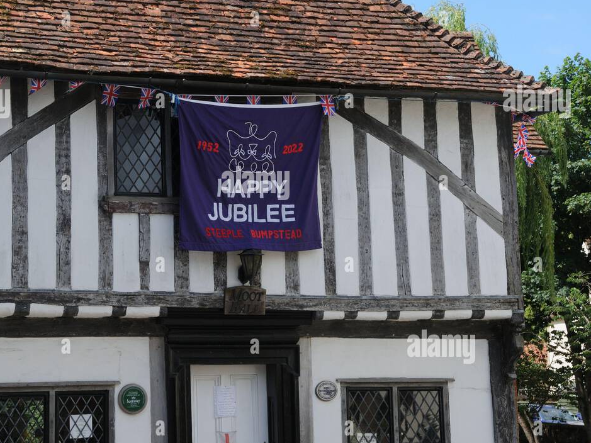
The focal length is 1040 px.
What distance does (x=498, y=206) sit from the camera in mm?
11995

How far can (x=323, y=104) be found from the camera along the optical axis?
37.0ft

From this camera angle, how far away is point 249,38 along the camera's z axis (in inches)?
458

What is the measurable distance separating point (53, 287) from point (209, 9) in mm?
3766

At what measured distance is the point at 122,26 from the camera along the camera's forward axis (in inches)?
442

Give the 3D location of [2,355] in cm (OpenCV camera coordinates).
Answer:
(-292, 134, 1030)

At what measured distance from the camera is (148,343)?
35.8 ft

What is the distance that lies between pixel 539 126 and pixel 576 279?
3712 millimetres

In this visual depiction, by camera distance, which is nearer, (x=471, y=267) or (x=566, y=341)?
(x=471, y=267)

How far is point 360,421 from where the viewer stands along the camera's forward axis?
455 inches

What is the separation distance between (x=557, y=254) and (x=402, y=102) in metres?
15.1

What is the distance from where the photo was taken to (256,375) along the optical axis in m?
11.4

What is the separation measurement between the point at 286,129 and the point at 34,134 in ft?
8.69

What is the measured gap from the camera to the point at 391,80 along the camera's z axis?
446 inches

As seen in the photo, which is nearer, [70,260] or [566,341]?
[70,260]

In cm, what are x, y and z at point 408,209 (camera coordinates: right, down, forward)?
(125, -13, 1165)

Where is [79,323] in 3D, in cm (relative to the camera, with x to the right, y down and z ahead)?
(-221, 105, 1061)

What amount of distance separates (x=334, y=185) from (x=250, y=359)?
6.91 feet

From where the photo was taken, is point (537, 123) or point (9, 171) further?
point (537, 123)

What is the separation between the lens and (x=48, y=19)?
11.0m

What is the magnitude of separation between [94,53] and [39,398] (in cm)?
356
